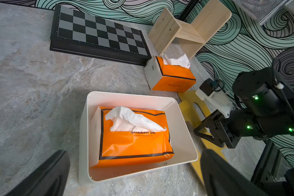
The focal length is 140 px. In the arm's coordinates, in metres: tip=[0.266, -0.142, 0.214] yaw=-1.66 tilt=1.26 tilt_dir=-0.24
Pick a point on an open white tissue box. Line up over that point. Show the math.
Open white tissue box: pixel (183, 123)
Where the gripper would land: (91, 186)
Error right in the picture ≈ 0.188 m
Error up in the picture ≈ 0.121 m
Picture right, in the arm's axes = (cos(yaw), sin(yaw)) = (cos(-1.66), sin(-1.66)) = (-0.089, -0.996)
Picture up, in the arm's axes = (-sin(yaw), cos(yaw)) = (0.996, -0.089)
Move = error right × picture right + error up × picture up = 0.188 × (-0.089, -0.996) + 0.121 × (0.996, -0.089) = (0.104, -0.198) m
New position = tip + move = (0.266, -0.142) + (0.104, -0.198) = (0.370, -0.340) m
Length of the move = √(0.104² + (-0.198)²) = 0.224 m
Lined up already (within 0.02 m)? 0.224 ≥ 0.02, so no
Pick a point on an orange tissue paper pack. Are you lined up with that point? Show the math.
Orange tissue paper pack: pixel (132, 144)
Where the gripper would land: (91, 186)
Error right in the picture ≈ 0.061 m
Error up in the picture ≈ 0.062 m
Picture right, in the arm's axes = (cos(yaw), sin(yaw)) = (cos(-1.66), sin(-1.66)) = (-0.089, -0.996)
Picture up, in the arm's axes = (-sin(yaw), cos(yaw)) = (0.996, -0.089)
Move = error right × picture right + error up × picture up = 0.061 × (-0.089, -0.996) + 0.062 × (0.996, -0.089) = (0.056, -0.066) m
New position = tip + move = (0.266, -0.142) + (0.056, -0.066) = (0.322, -0.208) m
Length of the move = √(0.056² + (-0.066)²) = 0.087 m
Lined up (within 0.02 m)? 0.087 ≥ 0.02, so no
